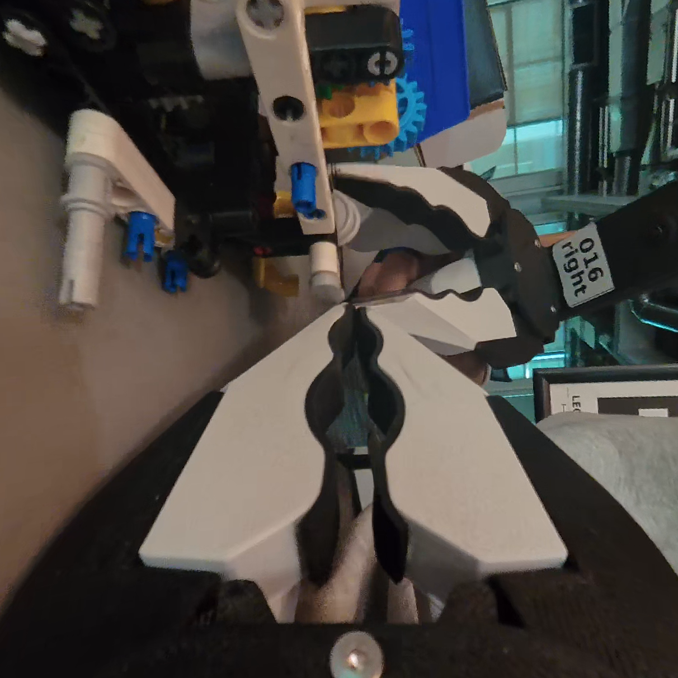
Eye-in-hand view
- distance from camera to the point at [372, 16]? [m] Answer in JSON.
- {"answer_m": 0.078}
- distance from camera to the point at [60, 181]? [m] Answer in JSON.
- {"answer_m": 0.084}
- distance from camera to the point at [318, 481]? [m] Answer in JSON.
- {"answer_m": 0.076}
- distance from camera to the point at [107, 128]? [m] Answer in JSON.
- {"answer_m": 0.079}
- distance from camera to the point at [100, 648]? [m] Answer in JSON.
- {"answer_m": 0.055}
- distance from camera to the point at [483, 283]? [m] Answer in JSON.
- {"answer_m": 0.236}
